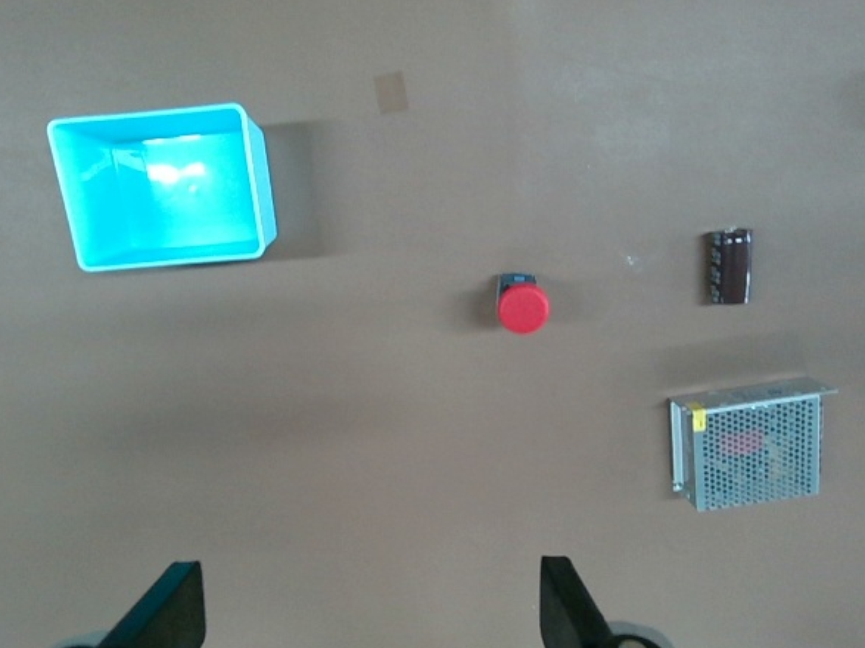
The red button is located 29.8 cm from the end effector's fingertips.
